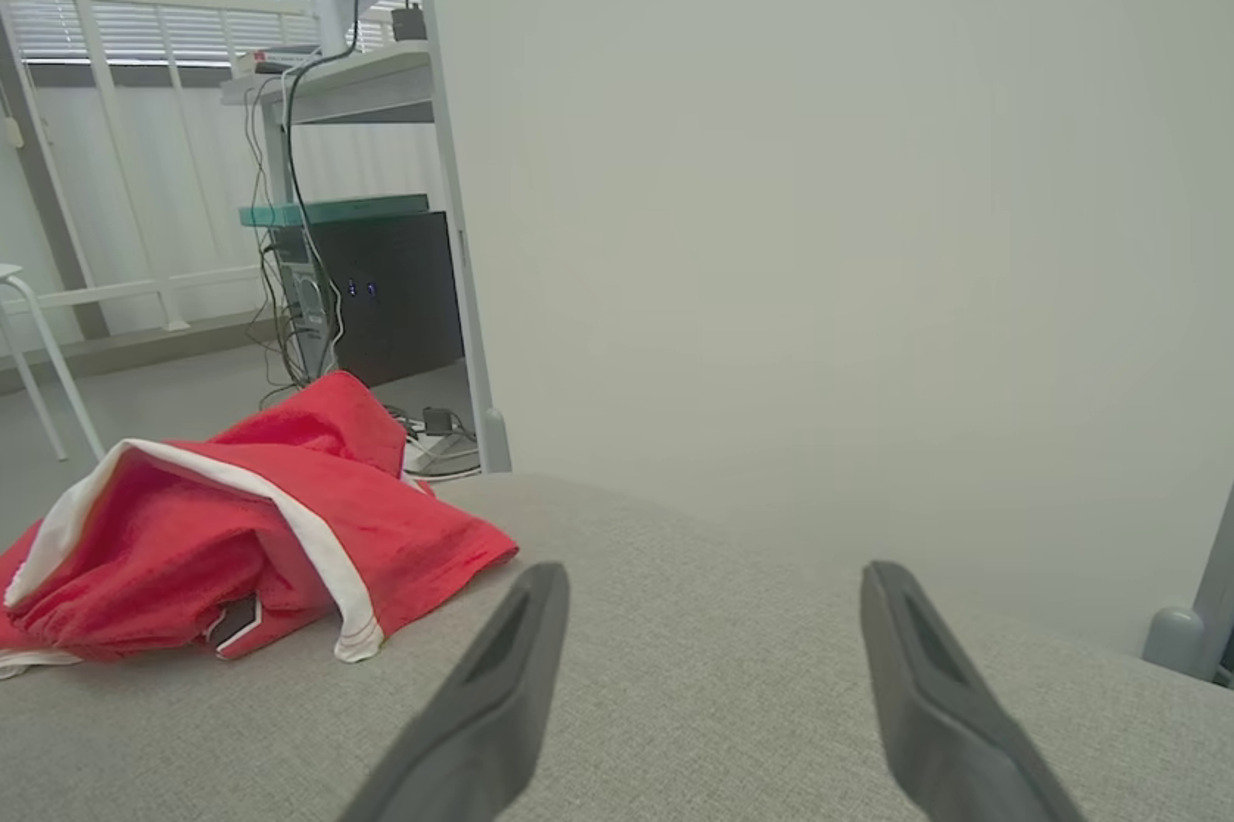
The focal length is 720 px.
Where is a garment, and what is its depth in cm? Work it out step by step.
Position in the image: (215, 548)
Edges: (169, 442), (238, 657)
Apparent span = sqrt((238 - 169)^2 + (657 - 442)^2) = 226 px
Physical span: about 11.2 cm
Distance = focal length * physical span / apparent span = 720 * 11.2 / 226 = 35.7 cm
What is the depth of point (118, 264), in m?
2.398
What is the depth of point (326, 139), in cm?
230.7
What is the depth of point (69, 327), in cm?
232.6
